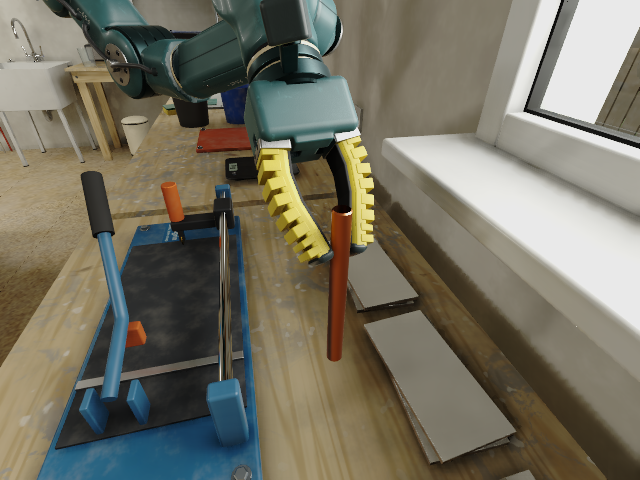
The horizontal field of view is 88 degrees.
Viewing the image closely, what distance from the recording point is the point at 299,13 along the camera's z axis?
178 mm

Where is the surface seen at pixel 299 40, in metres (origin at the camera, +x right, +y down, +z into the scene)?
(-0.012, -0.115, 0.191)

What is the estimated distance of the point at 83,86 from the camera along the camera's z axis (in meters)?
3.024

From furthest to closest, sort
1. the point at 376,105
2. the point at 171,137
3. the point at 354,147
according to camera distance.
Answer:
the point at 171,137
the point at 376,105
the point at 354,147

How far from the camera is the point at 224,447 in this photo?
35.5 cm

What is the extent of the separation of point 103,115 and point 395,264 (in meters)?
4.181

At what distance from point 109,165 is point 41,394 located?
11.507ft

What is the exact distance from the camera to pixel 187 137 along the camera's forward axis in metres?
1.318

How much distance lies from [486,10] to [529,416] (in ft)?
2.080

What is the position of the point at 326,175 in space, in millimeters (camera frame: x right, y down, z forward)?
(20, -200, 1023)

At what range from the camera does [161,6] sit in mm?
3265

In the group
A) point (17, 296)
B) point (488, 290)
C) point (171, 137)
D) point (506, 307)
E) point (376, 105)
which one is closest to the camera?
point (506, 307)

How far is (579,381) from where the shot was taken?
0.483m

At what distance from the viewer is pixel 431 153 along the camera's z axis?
464 mm

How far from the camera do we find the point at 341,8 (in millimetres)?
1251

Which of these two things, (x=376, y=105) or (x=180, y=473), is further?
(x=376, y=105)

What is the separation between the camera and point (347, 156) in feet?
0.850

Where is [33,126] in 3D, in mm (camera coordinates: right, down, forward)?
(-2971, -1177, 3426)

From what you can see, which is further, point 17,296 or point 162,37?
point 17,296

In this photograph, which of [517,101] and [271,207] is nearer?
[271,207]

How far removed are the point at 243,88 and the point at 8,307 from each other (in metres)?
1.650

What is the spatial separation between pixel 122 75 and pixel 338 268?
17.19 inches

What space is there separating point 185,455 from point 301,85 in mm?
379
